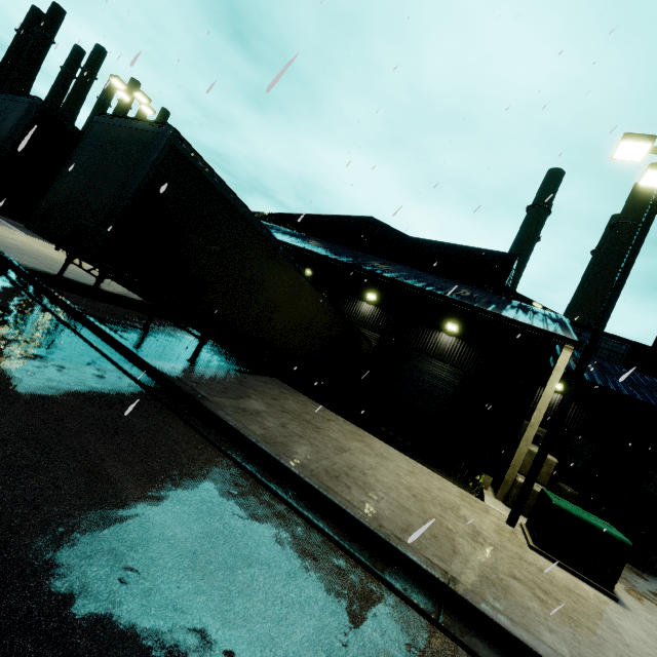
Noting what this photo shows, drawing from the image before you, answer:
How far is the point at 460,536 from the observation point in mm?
5707

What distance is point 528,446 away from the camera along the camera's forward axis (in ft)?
34.5

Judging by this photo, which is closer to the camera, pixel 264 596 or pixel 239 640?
pixel 239 640

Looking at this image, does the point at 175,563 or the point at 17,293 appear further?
the point at 17,293

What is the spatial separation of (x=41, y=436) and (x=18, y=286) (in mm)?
7757

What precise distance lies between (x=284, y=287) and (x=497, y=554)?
821 centimetres

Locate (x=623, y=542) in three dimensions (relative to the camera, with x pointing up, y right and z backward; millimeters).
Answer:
(-4075, 5619, -6254)

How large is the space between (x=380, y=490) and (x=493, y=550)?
2156 mm

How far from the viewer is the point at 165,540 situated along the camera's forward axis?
3119 mm

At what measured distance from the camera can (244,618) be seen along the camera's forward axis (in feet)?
8.95

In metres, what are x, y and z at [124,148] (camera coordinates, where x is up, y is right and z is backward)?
(3.38, -3.83, -6.17)

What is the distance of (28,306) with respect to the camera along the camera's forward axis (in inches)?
309

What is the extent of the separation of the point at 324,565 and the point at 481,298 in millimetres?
13384

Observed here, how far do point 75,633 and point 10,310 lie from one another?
755 cm

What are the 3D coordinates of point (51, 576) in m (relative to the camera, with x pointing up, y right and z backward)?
(-1.78, -1.99, -2.36)

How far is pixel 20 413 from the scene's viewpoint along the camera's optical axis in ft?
12.9

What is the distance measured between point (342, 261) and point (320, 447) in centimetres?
938

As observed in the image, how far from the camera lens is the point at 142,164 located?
579 cm

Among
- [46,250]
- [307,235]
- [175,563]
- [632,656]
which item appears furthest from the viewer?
[307,235]

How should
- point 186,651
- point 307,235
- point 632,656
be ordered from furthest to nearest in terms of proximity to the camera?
point 307,235
point 632,656
point 186,651

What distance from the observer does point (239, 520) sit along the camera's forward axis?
12.7ft

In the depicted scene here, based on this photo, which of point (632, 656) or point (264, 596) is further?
point (632, 656)

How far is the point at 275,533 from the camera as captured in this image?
3.96 metres
